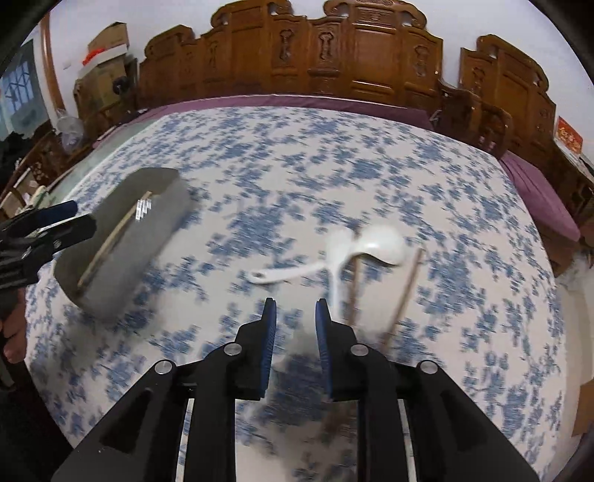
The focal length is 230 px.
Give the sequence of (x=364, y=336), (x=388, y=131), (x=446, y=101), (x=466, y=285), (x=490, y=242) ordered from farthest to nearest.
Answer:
1. (x=446, y=101)
2. (x=388, y=131)
3. (x=490, y=242)
4. (x=466, y=285)
5. (x=364, y=336)

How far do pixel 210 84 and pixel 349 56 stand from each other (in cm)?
85.8

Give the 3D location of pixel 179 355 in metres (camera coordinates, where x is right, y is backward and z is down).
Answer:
(-0.102, -0.168, 0.093)

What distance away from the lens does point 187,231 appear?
0.259 meters

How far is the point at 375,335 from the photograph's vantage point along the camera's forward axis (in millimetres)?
176

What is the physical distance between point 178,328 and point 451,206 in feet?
1.220

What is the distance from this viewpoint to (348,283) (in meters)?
0.209

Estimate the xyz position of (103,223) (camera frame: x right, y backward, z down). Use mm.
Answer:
(-279, -244, -40)

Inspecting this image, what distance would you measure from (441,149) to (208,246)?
0.488 m

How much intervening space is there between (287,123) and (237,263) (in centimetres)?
37.0

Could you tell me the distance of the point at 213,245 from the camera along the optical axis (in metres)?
0.244

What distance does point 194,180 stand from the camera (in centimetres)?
32.7

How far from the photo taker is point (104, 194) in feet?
1.128

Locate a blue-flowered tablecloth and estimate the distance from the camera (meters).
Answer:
(260, 155), 0.358 meters

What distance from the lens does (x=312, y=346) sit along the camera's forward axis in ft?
0.572

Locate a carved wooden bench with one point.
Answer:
[334, 52]

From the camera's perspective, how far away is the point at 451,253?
22.4cm

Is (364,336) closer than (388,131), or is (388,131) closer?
(364,336)

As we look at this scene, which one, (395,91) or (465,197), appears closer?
(465,197)
